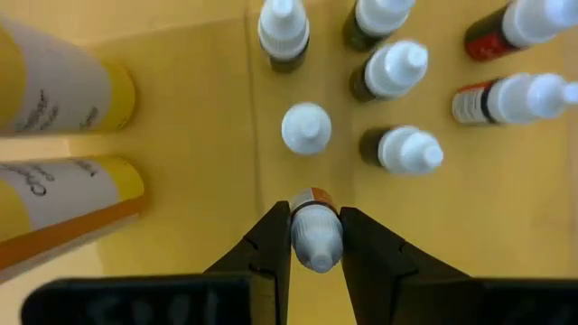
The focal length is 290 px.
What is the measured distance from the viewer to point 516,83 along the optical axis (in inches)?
3.88

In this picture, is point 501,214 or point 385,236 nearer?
point 385,236

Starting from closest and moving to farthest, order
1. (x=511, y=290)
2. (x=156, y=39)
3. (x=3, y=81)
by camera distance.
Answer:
(x=511, y=290) → (x=3, y=81) → (x=156, y=39)

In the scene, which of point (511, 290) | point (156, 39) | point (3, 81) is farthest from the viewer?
point (156, 39)

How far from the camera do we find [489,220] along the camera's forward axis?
0.468 feet

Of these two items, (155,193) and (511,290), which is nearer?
(511,290)

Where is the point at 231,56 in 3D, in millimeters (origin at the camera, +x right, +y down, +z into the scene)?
(-27, -48, 130)

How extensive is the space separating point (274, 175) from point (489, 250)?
0.375 feet

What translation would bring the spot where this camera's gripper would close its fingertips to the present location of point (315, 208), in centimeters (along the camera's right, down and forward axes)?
(-0.2, -0.4, -1.0)

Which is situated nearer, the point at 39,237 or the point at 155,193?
the point at 39,237

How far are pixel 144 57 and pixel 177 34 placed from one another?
0.058 ft

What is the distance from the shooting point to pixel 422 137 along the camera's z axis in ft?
0.30

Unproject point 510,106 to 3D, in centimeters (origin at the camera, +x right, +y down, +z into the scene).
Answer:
(7.6, -2.1, 10.0)

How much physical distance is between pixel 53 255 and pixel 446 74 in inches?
6.41

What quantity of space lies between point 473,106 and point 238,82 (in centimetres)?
9.9

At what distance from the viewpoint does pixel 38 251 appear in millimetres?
78

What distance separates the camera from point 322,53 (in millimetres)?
130

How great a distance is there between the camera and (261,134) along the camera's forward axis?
135mm

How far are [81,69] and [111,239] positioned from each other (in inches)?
3.26

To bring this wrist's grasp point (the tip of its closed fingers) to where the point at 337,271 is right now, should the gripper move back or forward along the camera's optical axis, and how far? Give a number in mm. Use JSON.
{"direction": "forward", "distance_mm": 35}

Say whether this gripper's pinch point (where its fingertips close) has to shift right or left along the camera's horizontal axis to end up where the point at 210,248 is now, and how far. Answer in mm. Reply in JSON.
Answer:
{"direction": "left", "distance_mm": 49}

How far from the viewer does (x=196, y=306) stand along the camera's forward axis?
0.114 ft

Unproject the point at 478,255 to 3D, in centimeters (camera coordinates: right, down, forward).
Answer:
(9.3, 4.5, 14.5)

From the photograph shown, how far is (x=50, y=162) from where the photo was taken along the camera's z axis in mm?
100

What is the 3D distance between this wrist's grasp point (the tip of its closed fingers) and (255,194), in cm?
4.0

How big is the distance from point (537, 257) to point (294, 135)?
14.5 cm

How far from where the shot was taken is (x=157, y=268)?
0.14 metres
